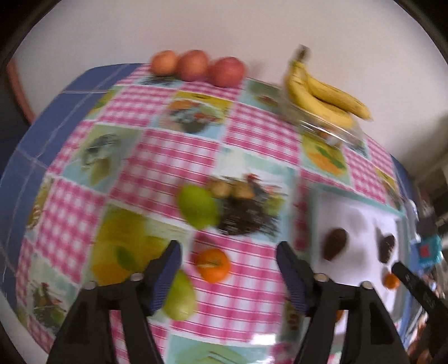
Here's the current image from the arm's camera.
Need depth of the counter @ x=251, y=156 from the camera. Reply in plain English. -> Close to 24.3 cm.
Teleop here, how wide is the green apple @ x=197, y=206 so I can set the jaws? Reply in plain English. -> 5.4 cm, roughly.
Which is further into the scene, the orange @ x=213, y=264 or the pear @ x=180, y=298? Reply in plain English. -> The farther one is the orange.
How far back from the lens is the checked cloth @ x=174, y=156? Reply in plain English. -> The checked cloth @ x=174, y=156 sits about 22.7 cm away.
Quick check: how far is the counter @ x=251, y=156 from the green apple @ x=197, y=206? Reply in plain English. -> Looks like 12.0 cm.
